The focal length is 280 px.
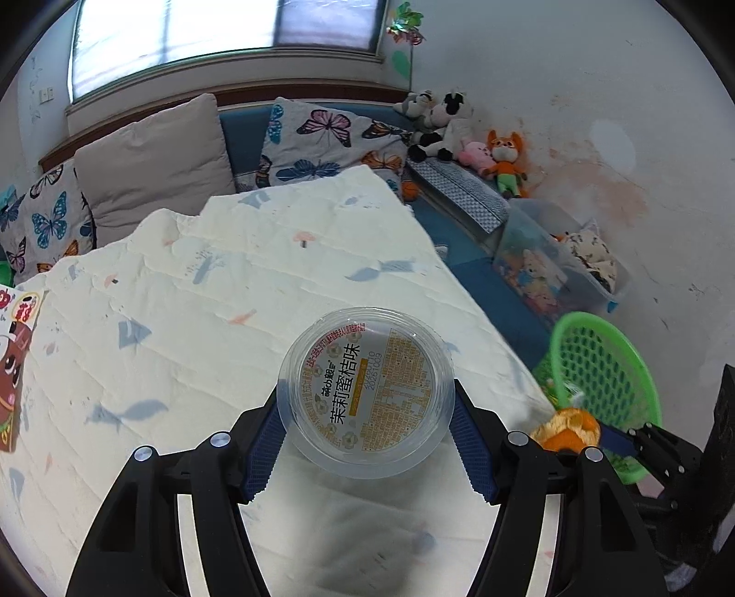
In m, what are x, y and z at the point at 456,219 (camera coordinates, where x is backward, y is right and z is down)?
(-1.035, 0.353, -0.365)

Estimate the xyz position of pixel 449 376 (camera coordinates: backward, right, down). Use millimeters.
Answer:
(-110, 34, 26)

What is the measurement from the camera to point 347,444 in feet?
0.356

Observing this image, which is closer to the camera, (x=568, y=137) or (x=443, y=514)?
(x=443, y=514)

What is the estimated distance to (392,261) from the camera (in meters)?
0.346

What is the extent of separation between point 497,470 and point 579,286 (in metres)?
0.764

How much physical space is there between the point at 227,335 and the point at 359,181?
33.5 cm

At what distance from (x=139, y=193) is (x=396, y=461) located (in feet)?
3.509

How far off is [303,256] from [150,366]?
0.695ft

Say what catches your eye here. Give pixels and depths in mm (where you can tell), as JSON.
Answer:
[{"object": "printed snack wrapper", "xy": [16, 358]}, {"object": "peel", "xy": [568, 430], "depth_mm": 158}, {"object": "clear plastic cup", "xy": [366, 393]}, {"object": "clear storage box", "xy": [551, 262]}, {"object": "white quilt", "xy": [207, 331], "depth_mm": 243}, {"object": "beige pillow", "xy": [152, 161], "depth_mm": 634}]

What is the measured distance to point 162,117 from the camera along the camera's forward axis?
1.916 feet

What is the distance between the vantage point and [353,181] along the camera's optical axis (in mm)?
444

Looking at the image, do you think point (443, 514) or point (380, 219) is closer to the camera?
point (443, 514)

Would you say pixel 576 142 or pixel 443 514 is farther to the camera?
pixel 576 142

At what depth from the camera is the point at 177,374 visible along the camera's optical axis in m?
0.208

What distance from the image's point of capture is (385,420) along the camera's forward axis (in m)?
0.108

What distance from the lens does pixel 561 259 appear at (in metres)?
0.638

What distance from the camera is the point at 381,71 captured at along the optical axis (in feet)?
4.488
